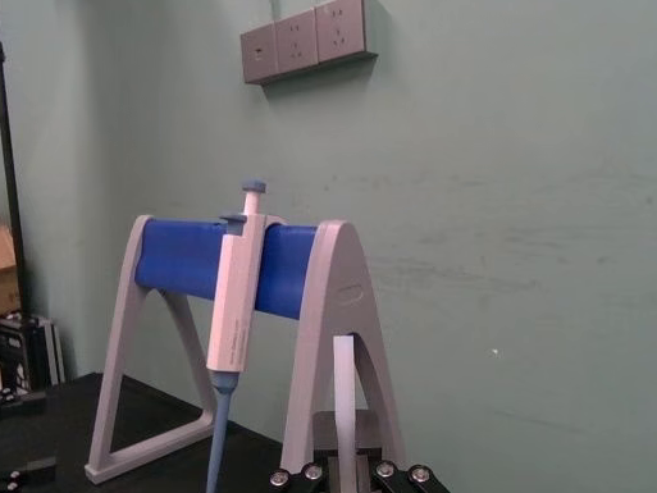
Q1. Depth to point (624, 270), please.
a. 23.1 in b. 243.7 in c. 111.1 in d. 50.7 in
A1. a.

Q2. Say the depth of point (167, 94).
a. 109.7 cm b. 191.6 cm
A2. a.

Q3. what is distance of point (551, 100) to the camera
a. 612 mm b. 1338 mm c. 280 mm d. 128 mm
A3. a.

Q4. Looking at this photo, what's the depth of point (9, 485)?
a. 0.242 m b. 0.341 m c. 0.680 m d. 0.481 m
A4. b.

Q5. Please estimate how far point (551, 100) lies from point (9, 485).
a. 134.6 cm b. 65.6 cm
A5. b.

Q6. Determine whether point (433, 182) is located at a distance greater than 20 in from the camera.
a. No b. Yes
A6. b.

